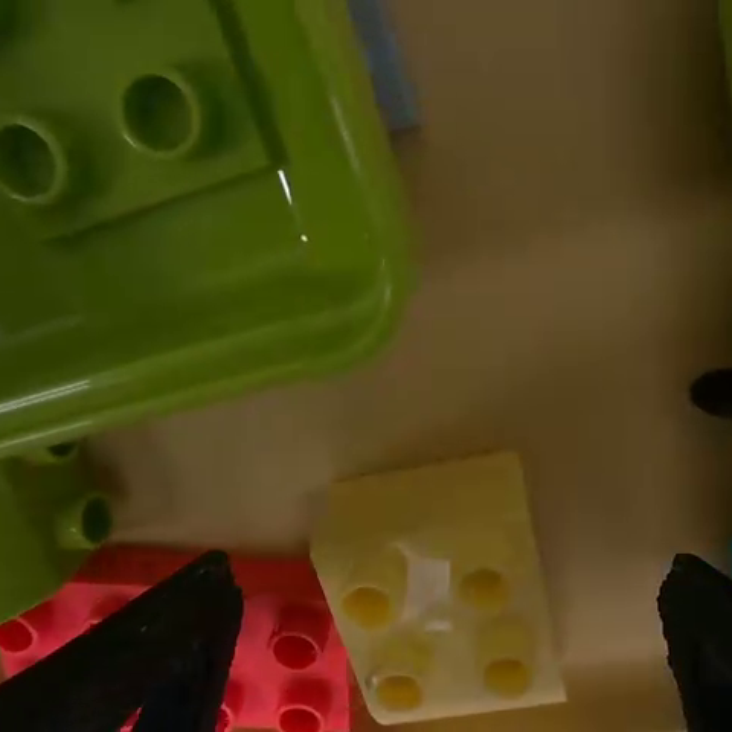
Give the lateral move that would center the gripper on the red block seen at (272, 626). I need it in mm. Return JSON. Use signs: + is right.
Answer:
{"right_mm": -30}
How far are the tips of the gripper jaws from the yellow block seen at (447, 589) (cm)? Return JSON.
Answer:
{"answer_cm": 0.6}
